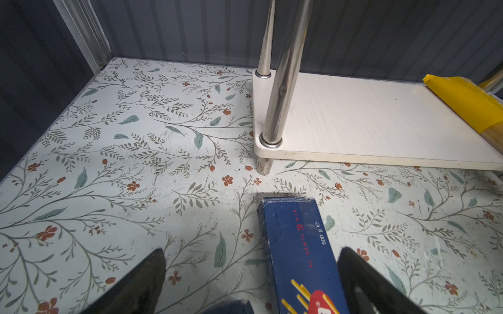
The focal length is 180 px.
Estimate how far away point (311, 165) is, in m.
0.30
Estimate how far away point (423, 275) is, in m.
0.21
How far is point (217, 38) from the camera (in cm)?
46.2
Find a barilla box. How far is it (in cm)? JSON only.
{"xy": [310, 291], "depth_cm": 16.0}
